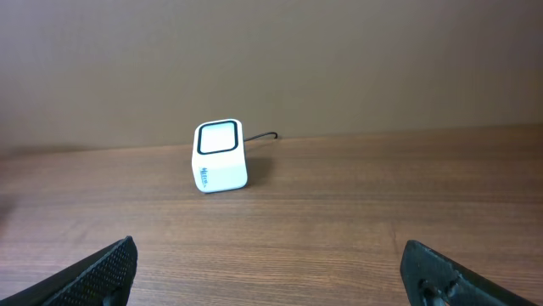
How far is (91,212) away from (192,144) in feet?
0.890

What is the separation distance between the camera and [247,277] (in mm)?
308

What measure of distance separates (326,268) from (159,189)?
340mm

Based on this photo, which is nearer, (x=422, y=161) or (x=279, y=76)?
(x=422, y=161)

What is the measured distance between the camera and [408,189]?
407 millimetres

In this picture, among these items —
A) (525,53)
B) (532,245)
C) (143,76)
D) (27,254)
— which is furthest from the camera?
(143,76)

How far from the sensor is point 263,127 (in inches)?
24.88

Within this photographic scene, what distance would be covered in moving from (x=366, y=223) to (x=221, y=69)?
1.364 ft

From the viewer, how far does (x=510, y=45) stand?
1.561 ft

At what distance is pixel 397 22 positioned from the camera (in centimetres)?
48.8

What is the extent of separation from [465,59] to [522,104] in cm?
14.7

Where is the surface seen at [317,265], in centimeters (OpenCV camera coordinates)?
(5.5, 12.8, 31.0)

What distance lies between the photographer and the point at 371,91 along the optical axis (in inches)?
21.78

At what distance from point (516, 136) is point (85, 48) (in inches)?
35.33

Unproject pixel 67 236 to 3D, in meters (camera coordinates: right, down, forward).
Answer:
(-0.308, 0.129, 0.417)

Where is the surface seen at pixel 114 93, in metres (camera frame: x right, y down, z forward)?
(-0.369, -0.141, 0.653)

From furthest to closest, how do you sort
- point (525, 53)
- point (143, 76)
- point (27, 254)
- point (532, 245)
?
point (143, 76) → point (525, 53) → point (27, 254) → point (532, 245)

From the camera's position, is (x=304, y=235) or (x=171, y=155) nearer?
(x=304, y=235)

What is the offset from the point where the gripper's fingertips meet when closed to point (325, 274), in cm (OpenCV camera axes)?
(6.2, 9.8, 20.3)

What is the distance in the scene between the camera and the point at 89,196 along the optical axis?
1.697 feet

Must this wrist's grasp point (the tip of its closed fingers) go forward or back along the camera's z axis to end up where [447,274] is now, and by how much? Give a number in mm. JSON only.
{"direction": "back", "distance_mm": 23}

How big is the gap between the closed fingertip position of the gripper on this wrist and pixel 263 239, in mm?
274

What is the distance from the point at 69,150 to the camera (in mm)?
763

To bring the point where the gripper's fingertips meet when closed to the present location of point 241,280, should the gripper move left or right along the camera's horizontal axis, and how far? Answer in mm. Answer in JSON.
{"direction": "left", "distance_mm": 30}

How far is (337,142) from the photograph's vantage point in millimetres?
581

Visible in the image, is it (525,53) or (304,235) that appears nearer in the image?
(304,235)

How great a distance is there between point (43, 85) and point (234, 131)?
1.778 ft
